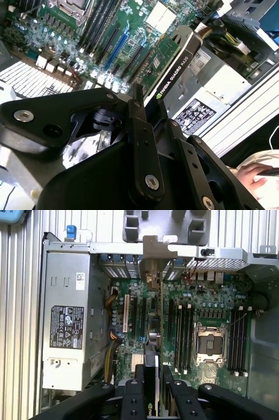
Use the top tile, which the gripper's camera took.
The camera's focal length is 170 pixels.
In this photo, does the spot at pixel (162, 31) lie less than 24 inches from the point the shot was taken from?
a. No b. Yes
b
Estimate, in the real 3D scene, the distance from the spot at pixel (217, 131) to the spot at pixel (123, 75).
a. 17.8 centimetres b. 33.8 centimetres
b
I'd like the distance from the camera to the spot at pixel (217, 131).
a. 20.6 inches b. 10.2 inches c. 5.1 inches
a
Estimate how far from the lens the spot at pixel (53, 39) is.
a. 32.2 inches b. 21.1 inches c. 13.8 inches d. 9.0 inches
c
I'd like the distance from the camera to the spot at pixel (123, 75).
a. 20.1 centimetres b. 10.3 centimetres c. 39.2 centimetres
c
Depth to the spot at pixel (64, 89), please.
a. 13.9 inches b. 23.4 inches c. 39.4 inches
a
